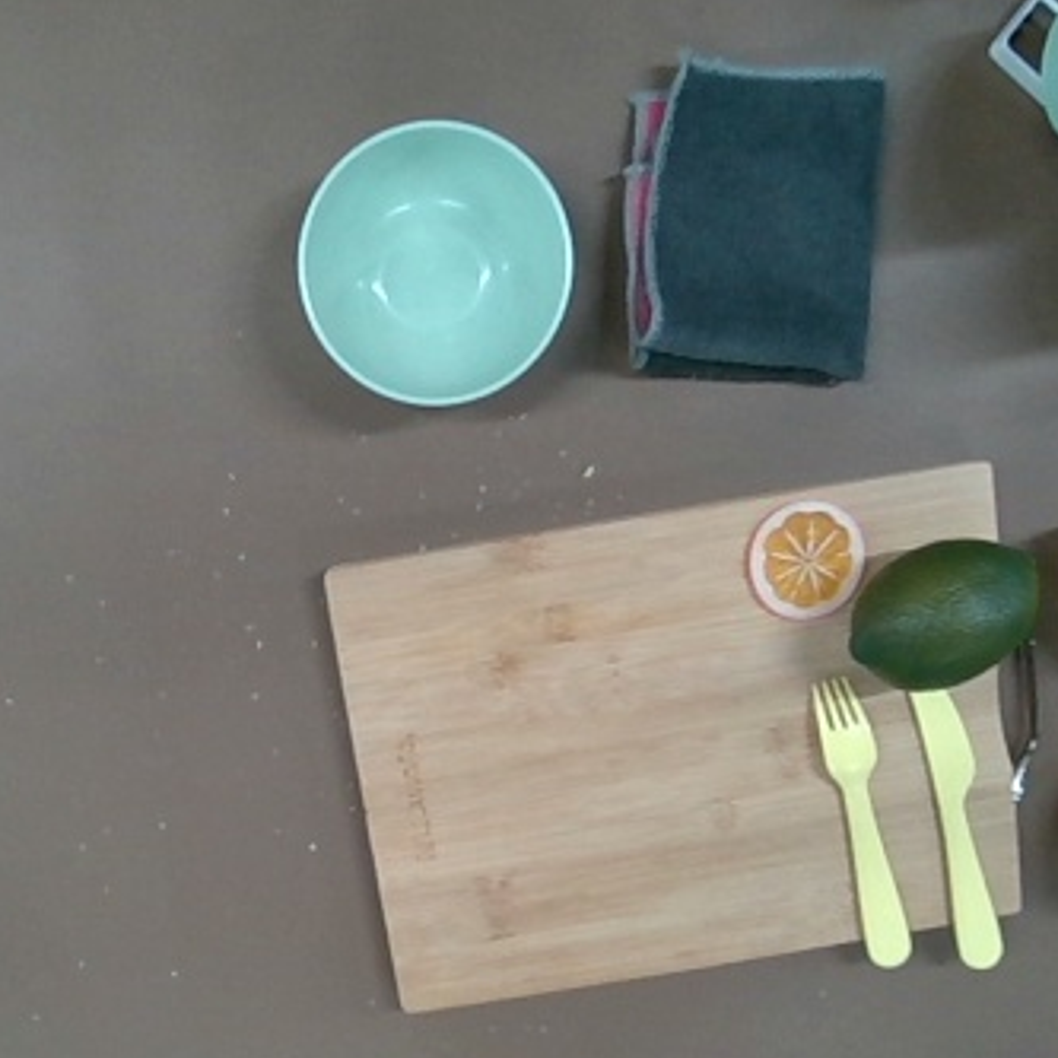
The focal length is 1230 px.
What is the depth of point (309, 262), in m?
0.54
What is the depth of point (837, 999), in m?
0.66
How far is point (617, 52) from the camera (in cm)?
56.9
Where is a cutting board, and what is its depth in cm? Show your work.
Position in the image: (678, 729)
Edges: (654, 512), (727, 961)
Size in pixels = √((727 - 654)² + (961 - 512)²) = 455 px
Real size ≈ 23.8 cm
Depth = focal length · real size / size in pixels = 1230 · 23.8 / 455 = 64.3 cm
